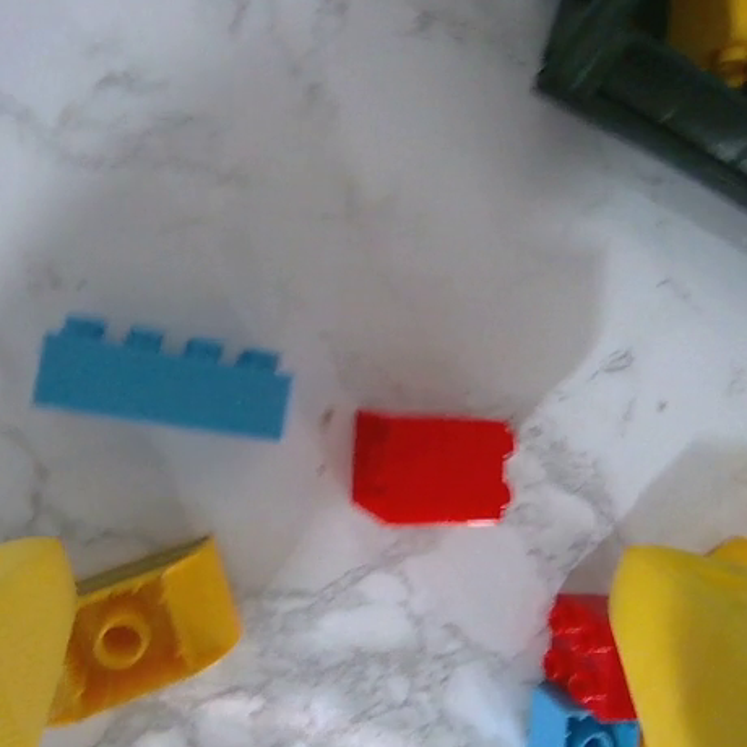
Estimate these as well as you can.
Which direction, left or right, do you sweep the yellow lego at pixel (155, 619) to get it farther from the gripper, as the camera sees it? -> left
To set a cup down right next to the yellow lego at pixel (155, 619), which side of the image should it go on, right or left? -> left
